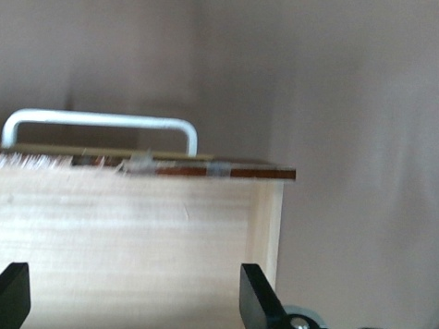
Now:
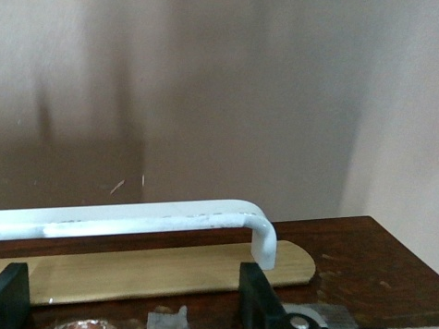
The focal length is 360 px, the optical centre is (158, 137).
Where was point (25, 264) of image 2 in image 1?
on the gripper
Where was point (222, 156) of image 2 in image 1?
hidden
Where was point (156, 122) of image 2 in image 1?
[138, 151]
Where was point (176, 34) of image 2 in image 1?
[154, 98]
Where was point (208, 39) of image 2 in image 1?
[172, 103]
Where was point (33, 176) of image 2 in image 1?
hidden
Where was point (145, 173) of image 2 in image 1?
hidden
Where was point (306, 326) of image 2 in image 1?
on the gripper
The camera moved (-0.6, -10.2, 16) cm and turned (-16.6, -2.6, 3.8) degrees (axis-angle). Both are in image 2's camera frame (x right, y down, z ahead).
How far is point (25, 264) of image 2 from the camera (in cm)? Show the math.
In image 1: it moves with the camera, so can't triangulate
Depth ≈ 14.8 cm
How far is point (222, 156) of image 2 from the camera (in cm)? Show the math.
In image 1: hidden, so can't triangulate
Depth ≈ 30.8 cm
